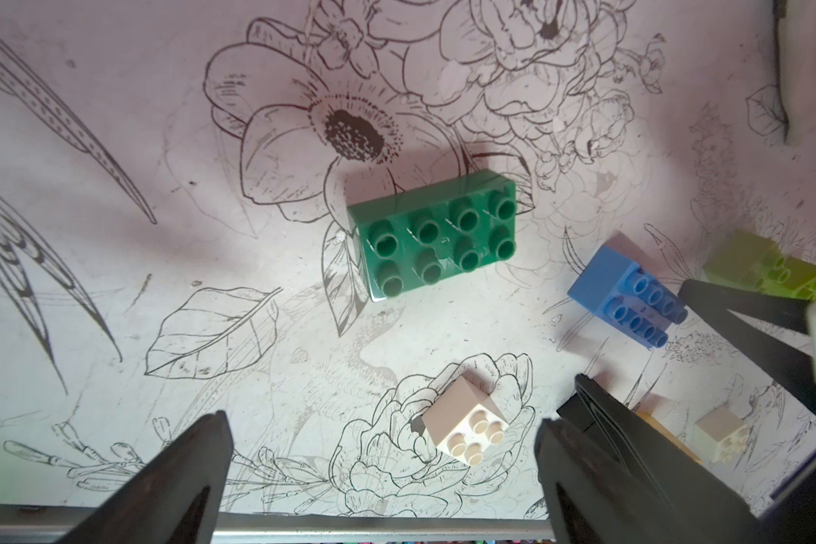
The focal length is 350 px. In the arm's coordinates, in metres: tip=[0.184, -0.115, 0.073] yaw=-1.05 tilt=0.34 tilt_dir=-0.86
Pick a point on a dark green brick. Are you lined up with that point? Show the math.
Dark green brick: at (428, 234)
Where the gripper would land: (337, 303)
Offset right in the image: about 0.031 m
Offset up in the image: about 0.034 m
Image right, in the arm's axes = (cos(yaw), sin(yaw)) = (cos(-1.05), sin(-1.05)) = (0.498, -0.867)
Image up, in the arm's axes = (-sin(yaw), cos(yaw)) = (0.867, 0.498)
Move = offset right * image right + offset up * image up = 0.031 * (0.498, -0.867) + 0.034 * (0.867, 0.498) = (0.045, -0.010) m
Target = tip + move = (0.184, -0.115) + (0.045, -0.010) = (0.229, -0.125) m
Length of the move = sqrt(0.045^2 + (-0.010)^2) = 0.046 m
Lined up (within 0.02 m)? 0.046 >= 0.02, so no
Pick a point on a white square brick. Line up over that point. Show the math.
White square brick: at (463, 419)
Where the gripper would land: (337, 303)
Offset right in the image: about 0.056 m
Offset up in the image: about -0.065 m
Image right, in the arm's axes = (cos(yaw), sin(yaw)) = (cos(-1.05), sin(-1.05)) = (0.498, -0.867)
Image up, in the arm's axes = (-sin(yaw), cos(yaw)) = (0.867, 0.498)
Move = offset right * image right + offset up * image up = 0.056 * (0.498, -0.867) + (-0.065) * (0.867, 0.498) = (-0.028, -0.081) m
Target = tip + move = (0.184, -0.115) + (-0.028, -0.081) = (0.156, -0.196) m
Length of the move = sqrt((-0.028)^2 + (-0.081)^2) = 0.086 m
Lined up before the move (within 0.02 m)? 0.086 >= 0.02, so no
